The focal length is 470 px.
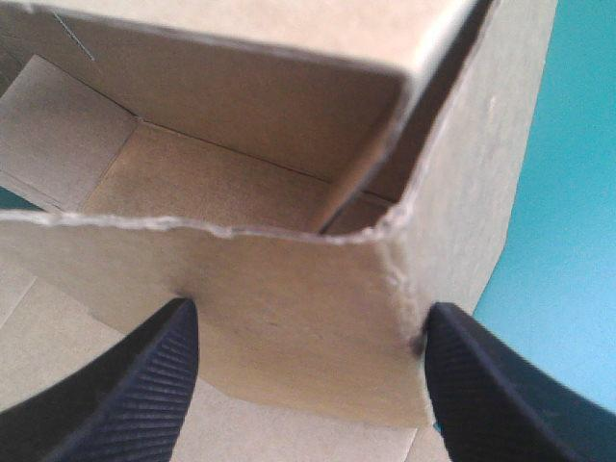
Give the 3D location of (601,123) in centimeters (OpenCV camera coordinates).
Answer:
(16.5, -4.8, 27.0)

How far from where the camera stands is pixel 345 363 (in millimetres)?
142

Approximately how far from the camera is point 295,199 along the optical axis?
0.273 m

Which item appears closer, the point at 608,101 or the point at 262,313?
the point at 262,313

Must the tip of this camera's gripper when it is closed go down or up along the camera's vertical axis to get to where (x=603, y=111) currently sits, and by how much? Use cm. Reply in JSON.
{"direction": "up", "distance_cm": 8.8}

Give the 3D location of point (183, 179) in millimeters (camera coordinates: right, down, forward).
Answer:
(-77, -18, 297)

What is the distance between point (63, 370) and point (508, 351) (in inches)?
10.91

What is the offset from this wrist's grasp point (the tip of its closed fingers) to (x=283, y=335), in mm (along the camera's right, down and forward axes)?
(-8, 3, 8)

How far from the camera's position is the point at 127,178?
31.0cm

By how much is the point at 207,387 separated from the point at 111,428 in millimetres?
199

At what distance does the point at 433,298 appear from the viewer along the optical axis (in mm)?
120

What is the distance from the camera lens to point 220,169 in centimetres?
29.2

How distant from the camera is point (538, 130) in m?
0.278

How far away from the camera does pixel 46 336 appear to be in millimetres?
299

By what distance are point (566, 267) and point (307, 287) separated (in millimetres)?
197

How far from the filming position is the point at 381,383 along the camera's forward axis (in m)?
0.155

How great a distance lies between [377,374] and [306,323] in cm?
4.3

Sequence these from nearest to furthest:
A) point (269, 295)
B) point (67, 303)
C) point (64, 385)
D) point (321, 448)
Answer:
point (64, 385), point (269, 295), point (321, 448), point (67, 303)

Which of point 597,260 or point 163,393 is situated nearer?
point 163,393

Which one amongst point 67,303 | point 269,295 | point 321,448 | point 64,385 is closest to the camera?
point 64,385

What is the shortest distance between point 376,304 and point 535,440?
0.036 metres

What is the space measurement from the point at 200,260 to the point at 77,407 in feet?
0.118

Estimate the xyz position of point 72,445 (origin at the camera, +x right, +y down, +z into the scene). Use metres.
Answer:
(-0.030, 0.030, 0.061)

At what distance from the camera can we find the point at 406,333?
109mm

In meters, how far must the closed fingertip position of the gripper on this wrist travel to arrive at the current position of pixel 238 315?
0.020

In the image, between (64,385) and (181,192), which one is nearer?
(64,385)

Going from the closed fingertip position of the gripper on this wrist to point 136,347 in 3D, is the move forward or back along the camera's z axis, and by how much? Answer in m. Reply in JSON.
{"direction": "back", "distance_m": 0.030}
